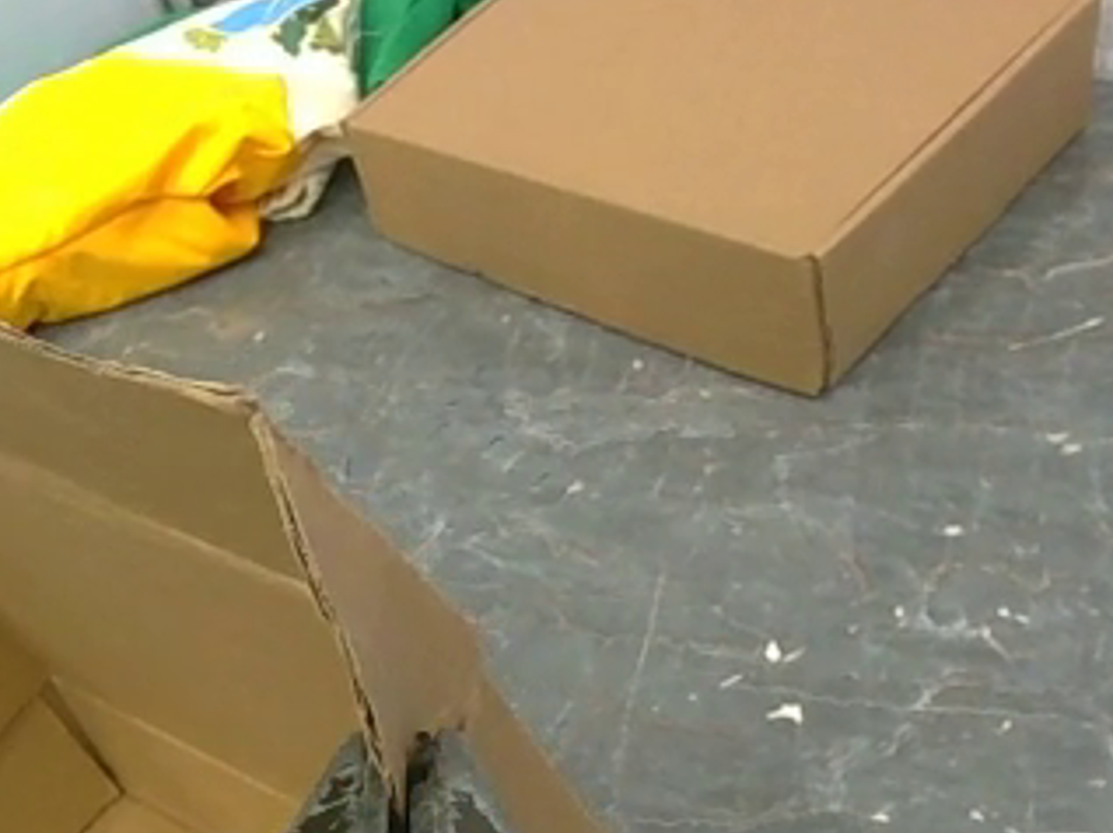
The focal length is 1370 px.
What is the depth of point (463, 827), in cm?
11.2
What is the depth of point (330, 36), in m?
0.72
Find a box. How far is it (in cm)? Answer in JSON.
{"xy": [712, 141], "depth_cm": 52.9}
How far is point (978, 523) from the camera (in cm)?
45.5
